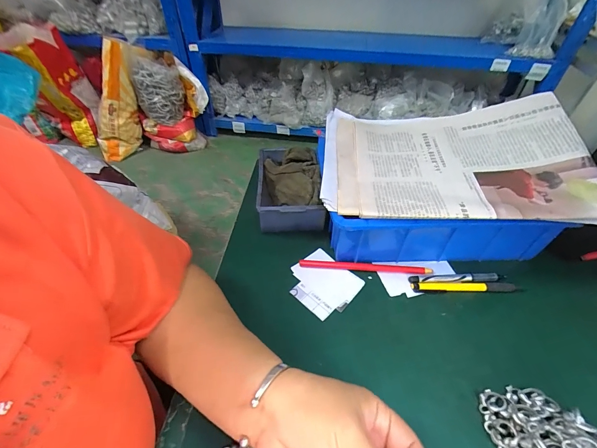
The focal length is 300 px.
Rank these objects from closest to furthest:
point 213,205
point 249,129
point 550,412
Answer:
point 550,412 < point 213,205 < point 249,129

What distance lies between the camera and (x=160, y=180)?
5.830 feet

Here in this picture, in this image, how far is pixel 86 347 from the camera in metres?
0.180

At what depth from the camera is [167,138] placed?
2.295 metres

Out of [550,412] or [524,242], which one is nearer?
[550,412]

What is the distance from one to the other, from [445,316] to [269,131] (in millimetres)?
2173

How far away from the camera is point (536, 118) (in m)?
0.374

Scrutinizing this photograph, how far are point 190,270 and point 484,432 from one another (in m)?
0.312

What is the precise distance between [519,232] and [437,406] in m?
0.218

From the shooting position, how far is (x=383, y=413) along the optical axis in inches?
8.16

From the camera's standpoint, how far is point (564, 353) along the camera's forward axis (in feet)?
1.055

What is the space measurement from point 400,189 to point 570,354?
0.824ft

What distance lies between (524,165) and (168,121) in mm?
2632

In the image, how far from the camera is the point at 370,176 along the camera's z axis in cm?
37.1

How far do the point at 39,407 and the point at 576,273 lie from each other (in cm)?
53.6

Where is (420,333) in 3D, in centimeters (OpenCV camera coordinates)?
(13.4, 12.0, 32.8)

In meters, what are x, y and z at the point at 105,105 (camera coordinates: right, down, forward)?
(-1.386, -0.850, 2.156)

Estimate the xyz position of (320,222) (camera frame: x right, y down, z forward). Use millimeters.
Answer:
(31, -1, 420)

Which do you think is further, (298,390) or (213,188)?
(213,188)

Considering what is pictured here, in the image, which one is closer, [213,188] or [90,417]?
[90,417]

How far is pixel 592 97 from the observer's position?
1.125 ft

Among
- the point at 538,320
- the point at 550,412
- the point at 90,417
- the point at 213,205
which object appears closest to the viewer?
the point at 90,417

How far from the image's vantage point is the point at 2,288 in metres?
0.139
